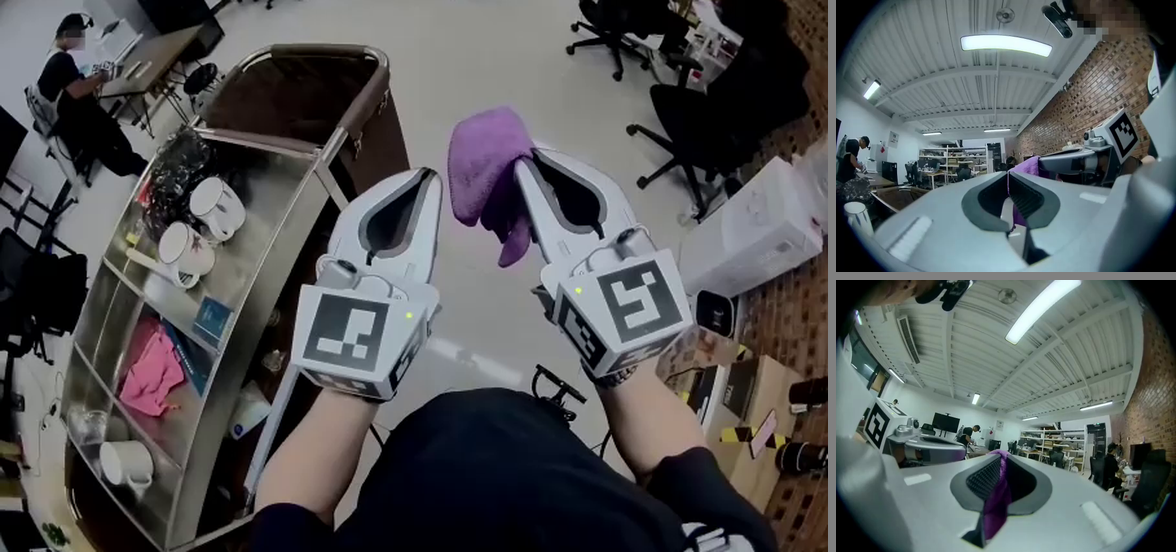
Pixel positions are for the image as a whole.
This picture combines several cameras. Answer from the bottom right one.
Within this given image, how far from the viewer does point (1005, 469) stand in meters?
0.097

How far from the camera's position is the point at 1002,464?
98mm
